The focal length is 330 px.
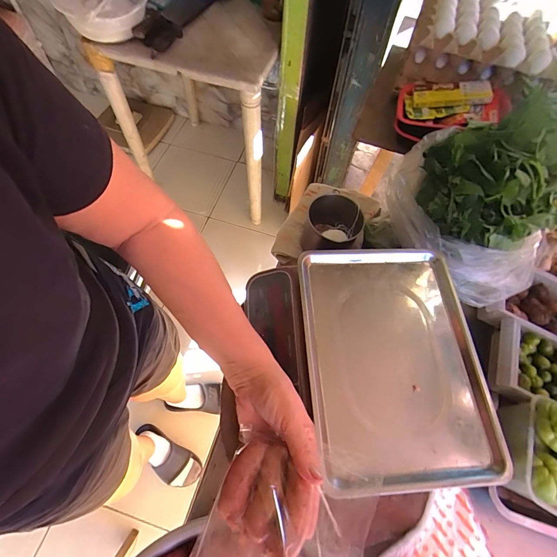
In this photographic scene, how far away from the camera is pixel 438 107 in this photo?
676 mm

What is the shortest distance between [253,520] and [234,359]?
14.5cm

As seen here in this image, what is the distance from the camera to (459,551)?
1.688 ft

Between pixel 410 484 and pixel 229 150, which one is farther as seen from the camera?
pixel 229 150

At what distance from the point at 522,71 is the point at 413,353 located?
618 mm

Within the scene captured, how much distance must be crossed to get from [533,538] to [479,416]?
303mm

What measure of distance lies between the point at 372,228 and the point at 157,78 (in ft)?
5.070

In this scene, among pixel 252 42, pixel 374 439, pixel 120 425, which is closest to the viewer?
pixel 374 439

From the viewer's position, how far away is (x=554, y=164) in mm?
511

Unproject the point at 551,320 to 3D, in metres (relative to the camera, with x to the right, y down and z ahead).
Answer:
(0.505, 0.078, 0.602)

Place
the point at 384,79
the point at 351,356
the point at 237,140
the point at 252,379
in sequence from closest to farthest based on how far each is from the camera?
the point at 252,379 → the point at 351,356 → the point at 384,79 → the point at 237,140

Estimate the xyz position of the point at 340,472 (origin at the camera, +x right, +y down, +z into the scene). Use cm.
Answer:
(7.4, 23.2, 38.9)

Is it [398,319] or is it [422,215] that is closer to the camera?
[398,319]

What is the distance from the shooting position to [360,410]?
0.429 metres

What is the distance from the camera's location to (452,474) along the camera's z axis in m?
0.390

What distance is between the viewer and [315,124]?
3.804 ft

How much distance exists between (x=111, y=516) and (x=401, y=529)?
955mm

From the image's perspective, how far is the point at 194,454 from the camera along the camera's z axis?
1093 mm

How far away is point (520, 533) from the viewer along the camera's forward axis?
20.94 inches

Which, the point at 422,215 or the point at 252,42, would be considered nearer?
the point at 422,215

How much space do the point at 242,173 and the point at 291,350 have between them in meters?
1.366

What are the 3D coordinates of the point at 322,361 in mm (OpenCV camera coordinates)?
(62, 116, 455)

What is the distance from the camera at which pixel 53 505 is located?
0.418 m
